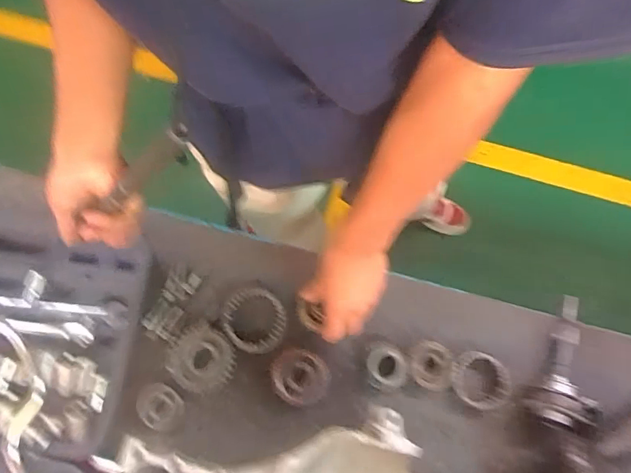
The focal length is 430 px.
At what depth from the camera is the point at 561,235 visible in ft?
4.624

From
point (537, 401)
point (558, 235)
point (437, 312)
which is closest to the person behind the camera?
point (537, 401)

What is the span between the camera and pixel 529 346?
0.582 m

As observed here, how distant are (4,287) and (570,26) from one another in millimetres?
685

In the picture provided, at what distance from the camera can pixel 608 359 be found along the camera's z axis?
1001mm

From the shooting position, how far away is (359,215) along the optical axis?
452 millimetres

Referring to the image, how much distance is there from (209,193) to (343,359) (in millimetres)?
307

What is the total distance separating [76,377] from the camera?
1.744ft

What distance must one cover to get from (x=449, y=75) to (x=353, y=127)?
0.146 meters

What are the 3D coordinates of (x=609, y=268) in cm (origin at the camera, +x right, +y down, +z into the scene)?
(92.1, 10.2, 134.0)

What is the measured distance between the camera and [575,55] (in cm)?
27.0

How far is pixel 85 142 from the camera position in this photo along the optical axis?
39.3 centimetres

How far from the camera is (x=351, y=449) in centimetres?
50.9

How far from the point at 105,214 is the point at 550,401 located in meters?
0.556

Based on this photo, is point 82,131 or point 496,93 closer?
point 496,93

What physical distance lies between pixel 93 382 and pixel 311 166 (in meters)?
0.375

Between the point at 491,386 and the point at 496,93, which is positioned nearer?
the point at 496,93

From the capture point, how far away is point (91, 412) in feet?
1.713

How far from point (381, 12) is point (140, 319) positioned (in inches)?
18.82

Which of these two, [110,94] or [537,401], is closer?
[110,94]

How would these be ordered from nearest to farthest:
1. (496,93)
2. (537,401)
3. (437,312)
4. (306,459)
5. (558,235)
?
(496,93)
(306,459)
(537,401)
(437,312)
(558,235)

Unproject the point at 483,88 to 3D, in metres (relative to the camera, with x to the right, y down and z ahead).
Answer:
(0.117, -0.103, 0.298)

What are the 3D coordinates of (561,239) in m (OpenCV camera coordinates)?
(0.809, 0.008, 1.407)
